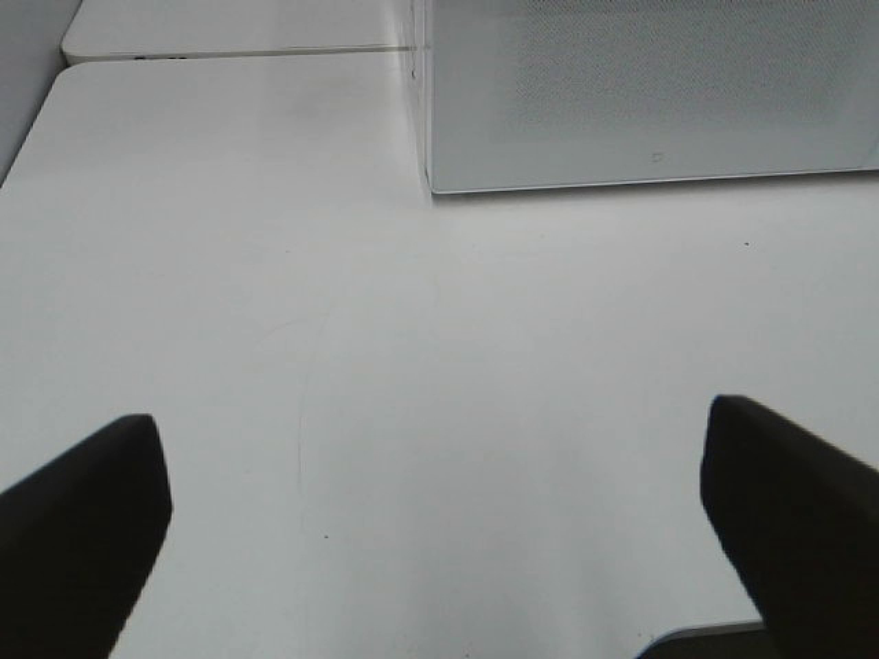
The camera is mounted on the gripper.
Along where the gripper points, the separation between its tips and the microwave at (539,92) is 38.7 cm.
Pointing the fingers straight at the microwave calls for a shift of 7.6 cm to the right and 3.9 cm up.
